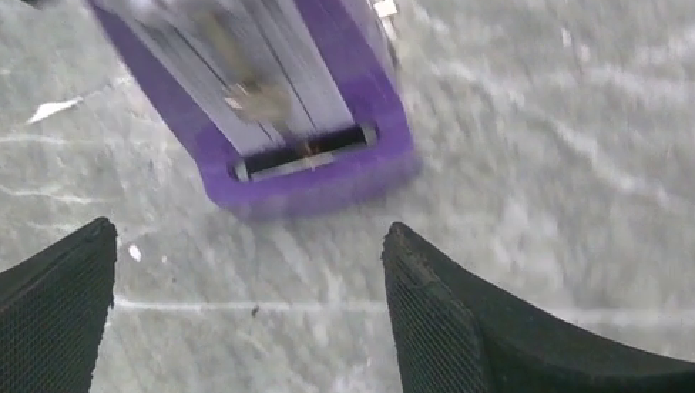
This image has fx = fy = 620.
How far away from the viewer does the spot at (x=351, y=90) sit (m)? Approximately 0.185m.
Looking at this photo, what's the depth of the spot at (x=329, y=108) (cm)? I'd say 19.1cm.
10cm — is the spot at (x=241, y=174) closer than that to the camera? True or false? false
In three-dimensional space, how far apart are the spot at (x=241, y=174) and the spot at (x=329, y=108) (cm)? 5.7cm
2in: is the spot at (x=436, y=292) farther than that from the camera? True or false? true
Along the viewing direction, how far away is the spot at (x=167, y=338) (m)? 0.298m or so.
